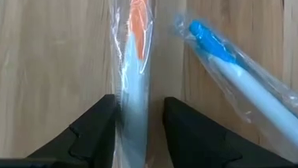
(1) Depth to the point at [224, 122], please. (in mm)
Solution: 106
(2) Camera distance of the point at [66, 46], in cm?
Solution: 10.0
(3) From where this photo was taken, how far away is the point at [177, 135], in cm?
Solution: 9.2
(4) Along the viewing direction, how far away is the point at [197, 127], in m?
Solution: 0.080
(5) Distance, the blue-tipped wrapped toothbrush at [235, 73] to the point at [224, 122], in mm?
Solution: 19
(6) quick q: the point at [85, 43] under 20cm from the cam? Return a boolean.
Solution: True
